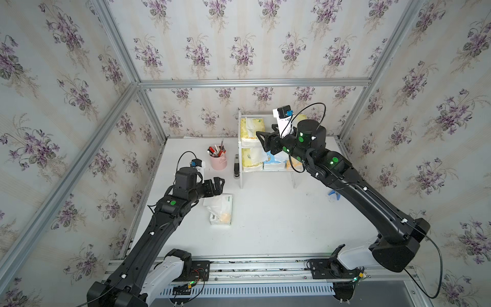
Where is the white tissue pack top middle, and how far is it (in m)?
(219, 206), 0.871 m
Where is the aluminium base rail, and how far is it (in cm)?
(237, 277), 73.4 cm
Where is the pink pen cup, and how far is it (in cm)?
(218, 163), 100.9 cm
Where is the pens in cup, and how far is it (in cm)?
(215, 151), 102.2 cm
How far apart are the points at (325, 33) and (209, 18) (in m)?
0.507
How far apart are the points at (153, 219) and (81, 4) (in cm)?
79.1
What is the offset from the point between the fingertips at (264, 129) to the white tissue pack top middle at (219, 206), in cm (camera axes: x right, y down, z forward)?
-18.8, 33.2, 21.9
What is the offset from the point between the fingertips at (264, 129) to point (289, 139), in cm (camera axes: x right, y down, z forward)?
6.5, 4.4, -9.8
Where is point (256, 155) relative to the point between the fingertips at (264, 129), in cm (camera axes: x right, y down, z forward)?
-1.8, 9.4, 22.0
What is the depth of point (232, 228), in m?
0.861
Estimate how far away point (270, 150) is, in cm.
58.6
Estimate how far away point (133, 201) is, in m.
0.937
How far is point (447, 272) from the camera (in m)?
0.636
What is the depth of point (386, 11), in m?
0.761
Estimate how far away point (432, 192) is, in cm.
68.9
